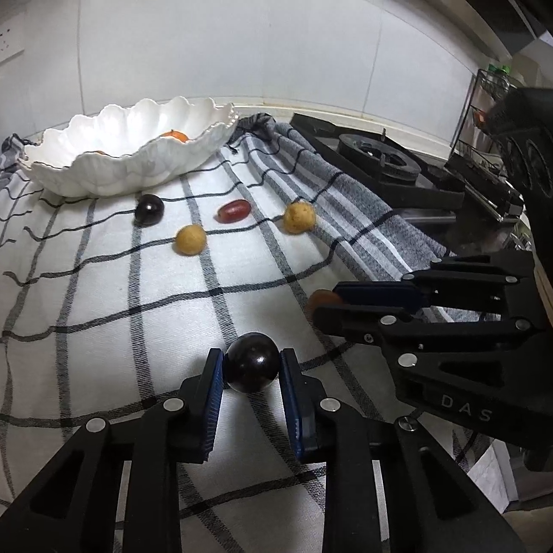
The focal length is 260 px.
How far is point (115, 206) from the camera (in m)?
0.230
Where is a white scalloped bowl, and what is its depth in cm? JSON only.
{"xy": [66, 167], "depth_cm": 16.6}
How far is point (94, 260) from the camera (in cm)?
18.1
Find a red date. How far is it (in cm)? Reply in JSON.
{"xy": [233, 212], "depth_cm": 21.8}
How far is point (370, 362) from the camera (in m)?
0.146
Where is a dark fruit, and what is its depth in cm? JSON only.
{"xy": [252, 357], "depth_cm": 10.7}
